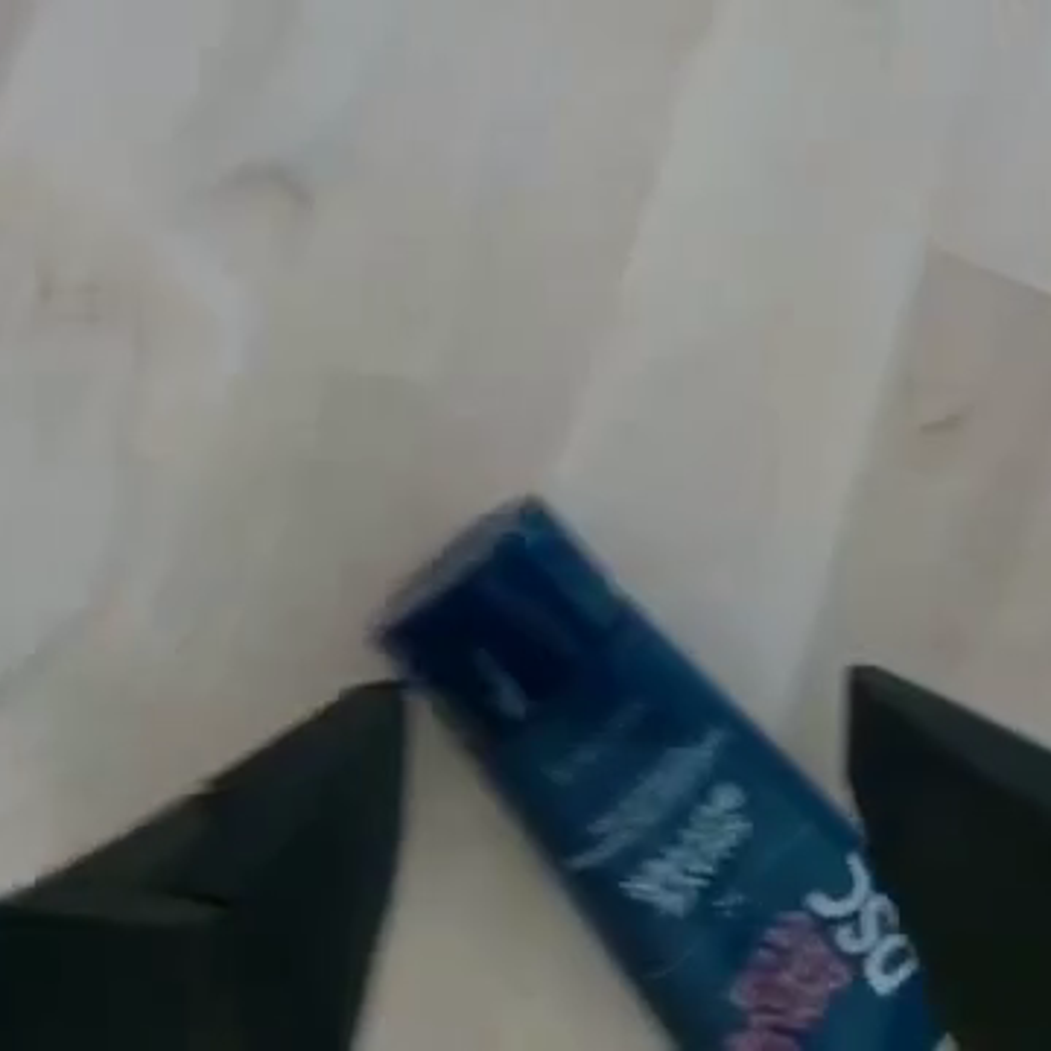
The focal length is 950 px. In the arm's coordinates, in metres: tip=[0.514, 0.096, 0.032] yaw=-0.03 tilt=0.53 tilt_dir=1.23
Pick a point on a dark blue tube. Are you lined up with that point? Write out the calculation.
Dark blue tube: pixel (649, 795)
Spot straight below the gripper: (620, 701)
Error right in the picture ~ 0.002 m
Error up in the picture ~ -0.010 m
Picture right, in the arm's axes = (cos(yaw), sin(yaw)) = (cos(-0.03), sin(-0.03)) = (1.000, -0.030)
Picture up, in the arm's axes = (-sin(yaw), cos(yaw)) = (0.030, 1.000)
Move = error right * picture right + error up * picture up = 0.002 * (1.000, -0.030) + (-0.010) * (0.030, 1.000) = (0.002, -0.010) m
Goal = tip + move = (0.514, 0.096) + (0.002, -0.010) = (0.516, 0.086) m
Distance to move = sqrt(0.002**2 + (-0.010)**2) = 0.010 m
Lined up (within 0.02 m)? 0.010 < 0.02, so yes
